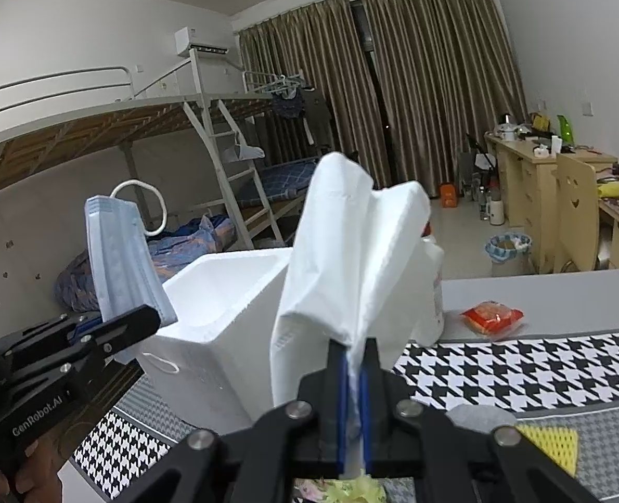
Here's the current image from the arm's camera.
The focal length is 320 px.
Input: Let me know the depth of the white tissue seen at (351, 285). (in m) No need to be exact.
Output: Roughly 0.1 m from the viewpoint.
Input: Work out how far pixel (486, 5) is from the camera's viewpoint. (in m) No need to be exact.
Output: It's 2.4 m away.
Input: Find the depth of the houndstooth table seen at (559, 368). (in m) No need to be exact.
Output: Roughly 0.3 m.
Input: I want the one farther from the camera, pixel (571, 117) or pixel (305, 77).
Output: Farther: pixel (305, 77)
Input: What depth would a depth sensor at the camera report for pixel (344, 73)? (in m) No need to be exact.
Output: 3.4 m or so.
